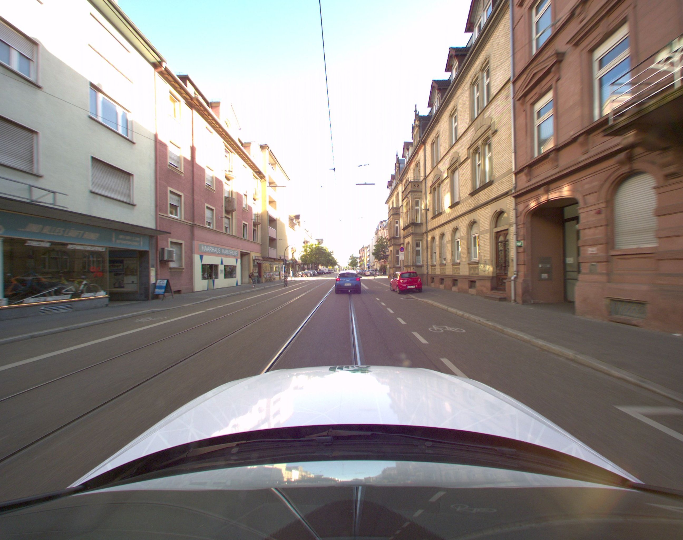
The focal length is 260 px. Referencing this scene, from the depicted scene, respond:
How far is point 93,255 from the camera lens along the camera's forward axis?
14.2 m

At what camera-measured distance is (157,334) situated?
632cm

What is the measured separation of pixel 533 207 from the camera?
9479mm

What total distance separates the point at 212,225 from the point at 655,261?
24.0m

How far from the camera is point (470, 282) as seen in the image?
46.9 ft

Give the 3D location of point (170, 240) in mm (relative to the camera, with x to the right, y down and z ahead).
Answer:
(-11083, -1749, 16155)

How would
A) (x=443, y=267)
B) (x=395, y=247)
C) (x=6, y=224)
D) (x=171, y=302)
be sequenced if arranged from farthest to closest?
(x=395, y=247)
(x=443, y=267)
(x=171, y=302)
(x=6, y=224)

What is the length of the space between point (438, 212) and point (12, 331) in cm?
2089

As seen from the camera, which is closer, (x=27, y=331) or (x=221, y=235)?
(x=27, y=331)

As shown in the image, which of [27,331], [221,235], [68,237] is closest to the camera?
[27,331]

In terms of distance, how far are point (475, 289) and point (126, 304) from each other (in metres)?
17.7

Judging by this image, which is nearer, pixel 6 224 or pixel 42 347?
pixel 42 347

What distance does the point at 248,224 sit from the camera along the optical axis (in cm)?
2865

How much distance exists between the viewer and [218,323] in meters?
7.60

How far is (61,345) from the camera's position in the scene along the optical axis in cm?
564

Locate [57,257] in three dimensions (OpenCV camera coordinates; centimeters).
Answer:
(-1610, -62, 1426)

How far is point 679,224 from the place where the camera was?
5.29 metres

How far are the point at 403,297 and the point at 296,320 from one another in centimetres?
829

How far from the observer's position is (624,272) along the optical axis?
6.42 meters

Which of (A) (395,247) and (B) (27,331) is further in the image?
(A) (395,247)

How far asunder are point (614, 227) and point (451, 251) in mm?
10059

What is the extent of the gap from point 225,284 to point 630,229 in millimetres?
24702

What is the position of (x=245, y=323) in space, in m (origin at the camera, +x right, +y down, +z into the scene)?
(-2.99, 1.61, 7.58)
